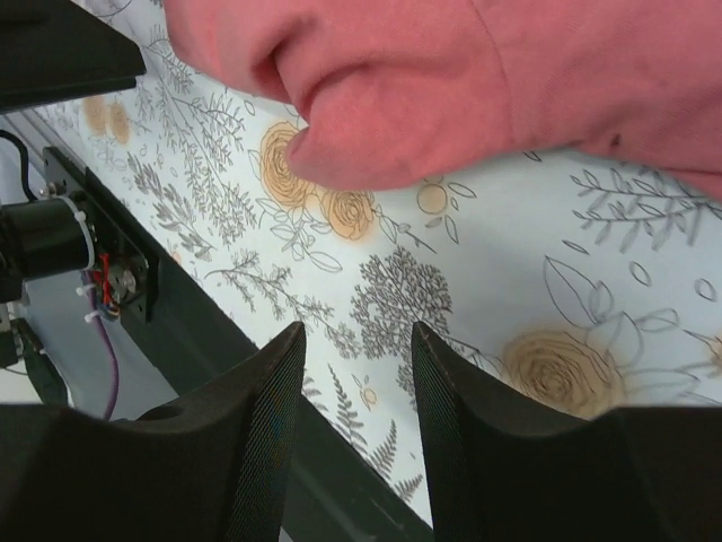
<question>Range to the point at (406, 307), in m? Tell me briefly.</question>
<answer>Estimated at 0.184m.</answer>
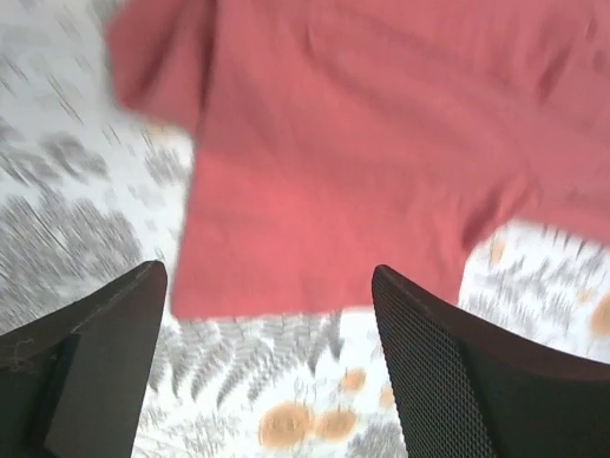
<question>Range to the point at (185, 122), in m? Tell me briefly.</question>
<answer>Estimated at 0.215m.</answer>
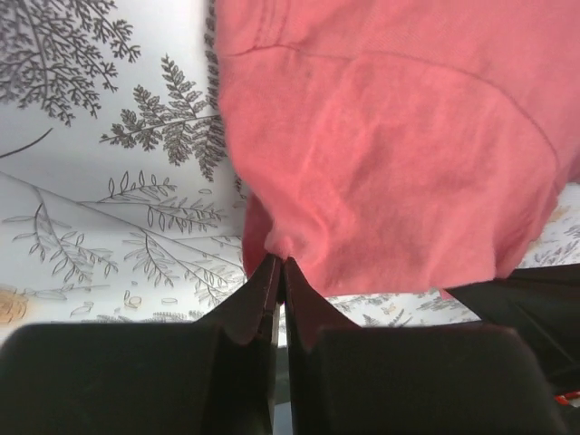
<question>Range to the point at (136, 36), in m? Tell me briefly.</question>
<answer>Estimated at 0.094m.</answer>
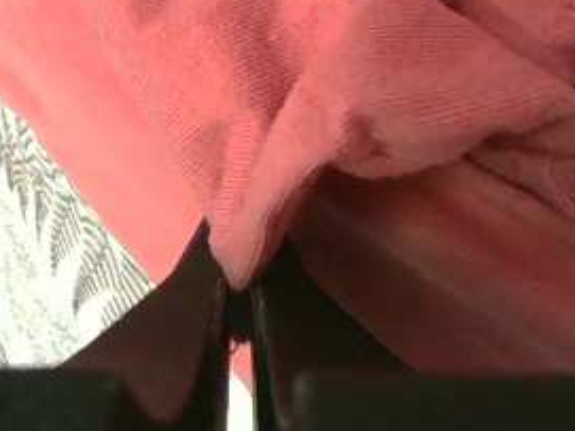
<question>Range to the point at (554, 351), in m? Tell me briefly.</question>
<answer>Estimated at 0.105m.</answer>
